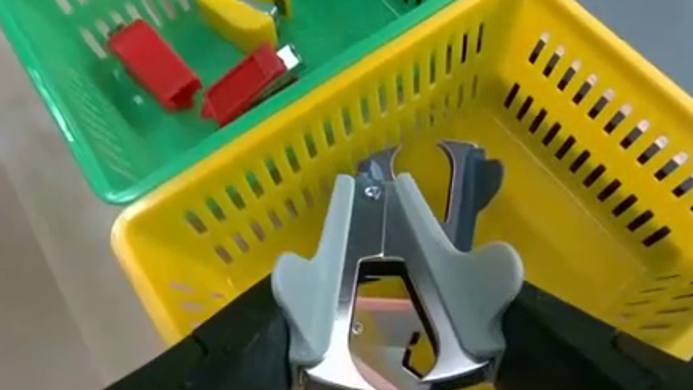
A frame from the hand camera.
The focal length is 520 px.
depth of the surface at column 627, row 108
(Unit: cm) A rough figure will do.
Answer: Estimated at 16 cm.
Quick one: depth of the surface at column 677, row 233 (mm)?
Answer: Roughly 161 mm from the viewpoint.
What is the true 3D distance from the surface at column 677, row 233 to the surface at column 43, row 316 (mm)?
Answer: About 219 mm apart.
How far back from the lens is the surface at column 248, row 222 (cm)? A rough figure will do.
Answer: Roughly 17 cm.
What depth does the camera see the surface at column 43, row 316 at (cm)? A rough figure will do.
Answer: About 19 cm.
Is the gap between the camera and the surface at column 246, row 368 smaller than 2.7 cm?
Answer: no
